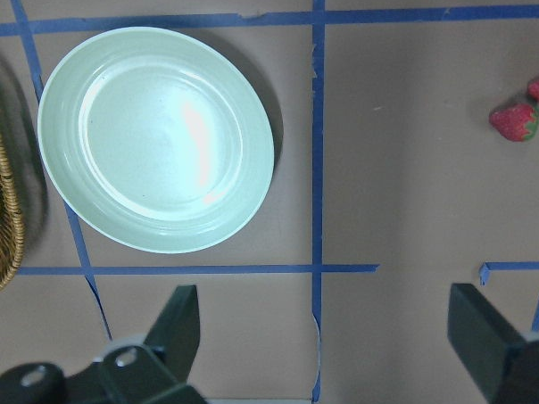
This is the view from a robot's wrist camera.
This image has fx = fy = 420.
how much further does the gripper need to advance to be level with the strawberry at (516, 122)
Measure in cm.
Answer: 19.3 cm
Work out how far left or right the strawberry at (516, 122) is from the claw. Measure in cm.
Answer: right by 16.3 cm
